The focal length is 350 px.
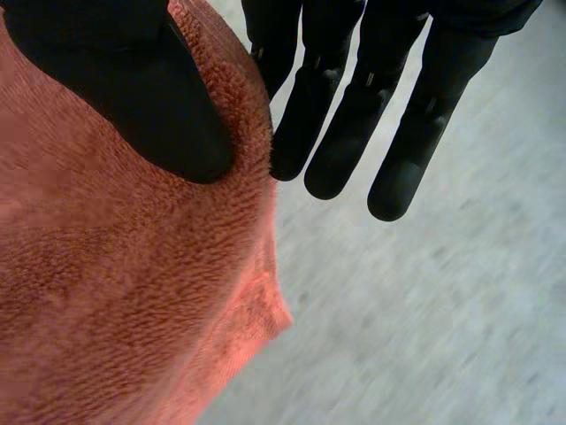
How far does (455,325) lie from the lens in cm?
56.5

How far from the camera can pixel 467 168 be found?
2.245 ft

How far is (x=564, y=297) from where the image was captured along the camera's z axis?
61.4 cm

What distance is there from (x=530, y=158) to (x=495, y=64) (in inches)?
9.79

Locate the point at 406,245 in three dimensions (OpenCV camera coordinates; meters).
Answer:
(0.219, 0.062, 0.602)

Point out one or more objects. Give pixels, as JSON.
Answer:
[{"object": "towel", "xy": [114, 293]}]

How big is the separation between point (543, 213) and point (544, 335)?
23.3 centimetres

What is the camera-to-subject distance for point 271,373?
0.489 metres

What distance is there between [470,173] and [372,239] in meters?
0.263

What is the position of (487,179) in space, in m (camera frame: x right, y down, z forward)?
(0.411, -0.060, 0.684)

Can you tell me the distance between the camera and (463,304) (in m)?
0.581

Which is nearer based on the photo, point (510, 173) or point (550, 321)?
point (550, 321)

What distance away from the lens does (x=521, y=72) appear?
0.810 m

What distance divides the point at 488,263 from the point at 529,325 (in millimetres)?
117

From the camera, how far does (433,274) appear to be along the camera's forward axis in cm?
59.2

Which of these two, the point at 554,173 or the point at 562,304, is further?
the point at 554,173

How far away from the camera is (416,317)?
558 mm
